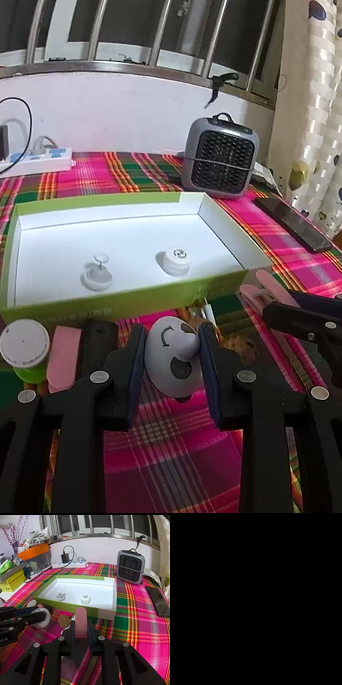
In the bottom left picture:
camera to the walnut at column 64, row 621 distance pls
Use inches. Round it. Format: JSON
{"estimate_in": 6}
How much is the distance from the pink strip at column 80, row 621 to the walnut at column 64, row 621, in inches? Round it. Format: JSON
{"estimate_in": 2}
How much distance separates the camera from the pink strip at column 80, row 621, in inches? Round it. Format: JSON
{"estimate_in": 5}
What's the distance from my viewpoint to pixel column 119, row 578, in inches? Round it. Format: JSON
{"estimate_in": 13}
